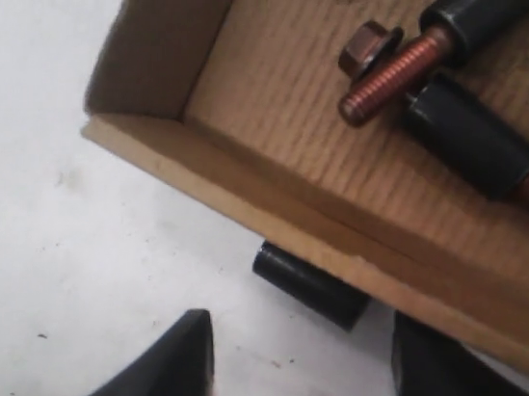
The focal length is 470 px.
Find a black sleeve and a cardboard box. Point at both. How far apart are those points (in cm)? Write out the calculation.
Black sleeve: pixel (310, 283), depth ~ 13.1 cm
Cardboard box: pixel (314, 225), depth ~ 12.0 cm
Difference in the image plane ~ 1.7 cm
Depth difference = 13.1 - 12.0 = 1.1 cm
Distance = sqrt(difference in the image plane**2 + depth difference**2) = sqrt(1.7**2 + 1.1**2) = 2.0 cm
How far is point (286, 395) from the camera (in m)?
0.15
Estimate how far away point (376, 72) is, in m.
0.12
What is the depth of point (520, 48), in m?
0.13
